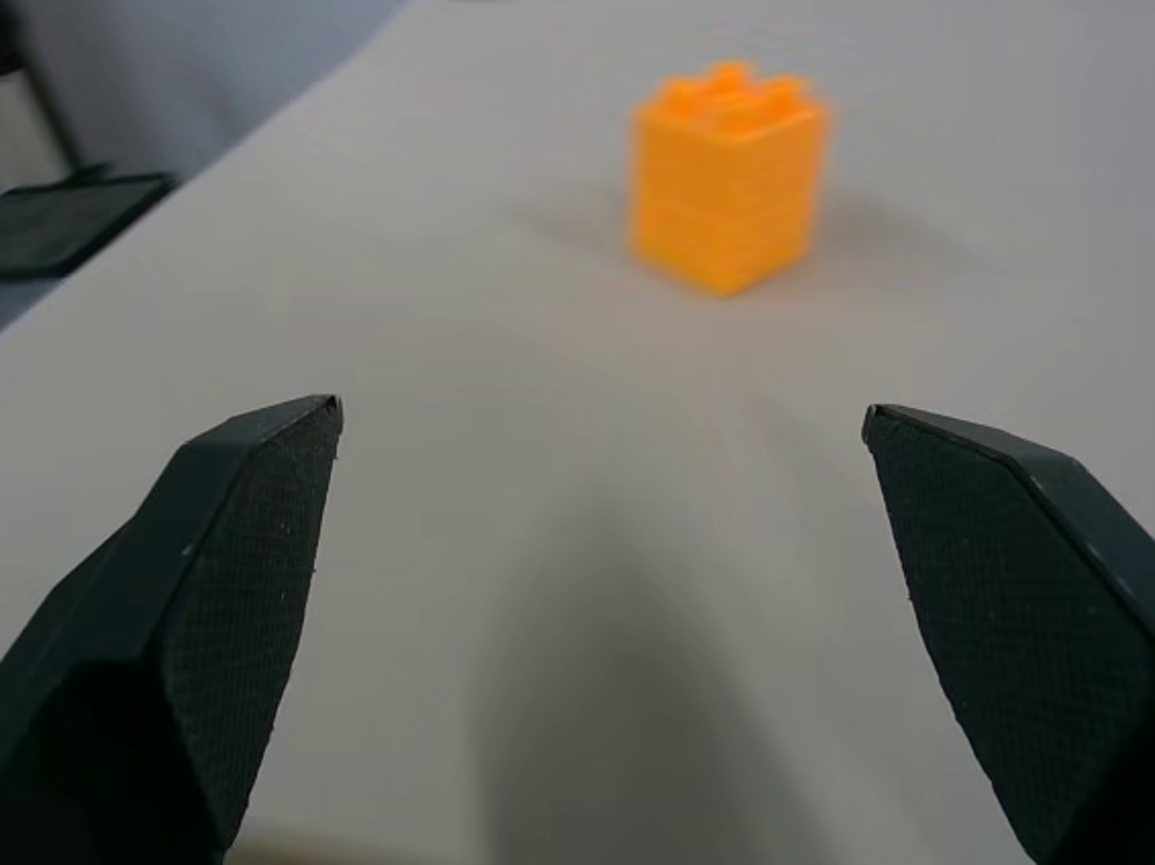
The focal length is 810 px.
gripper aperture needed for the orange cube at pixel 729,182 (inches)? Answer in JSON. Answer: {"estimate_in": 1.9}
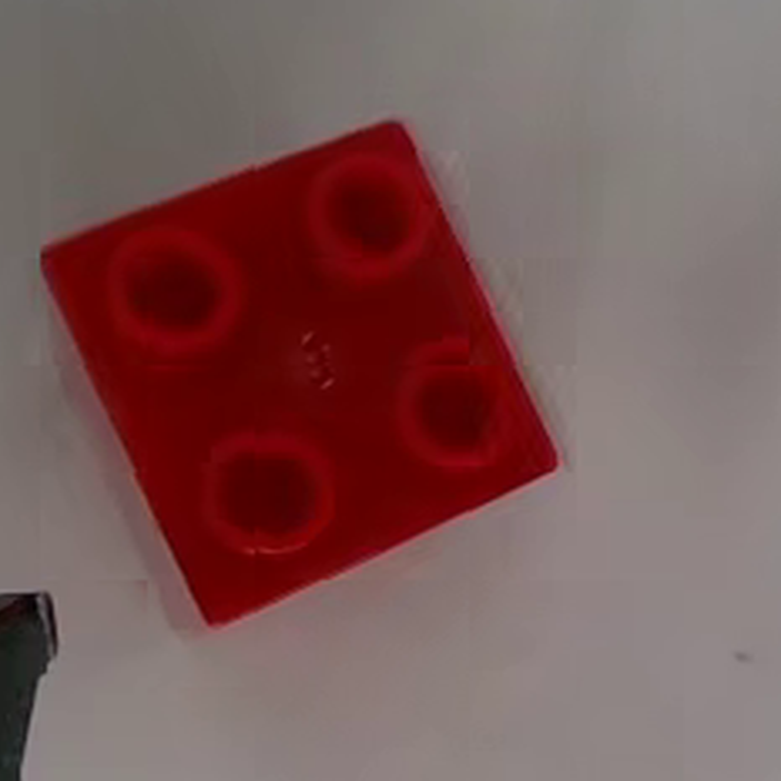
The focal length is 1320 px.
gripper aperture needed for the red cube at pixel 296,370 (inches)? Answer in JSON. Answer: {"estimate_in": 1.4}
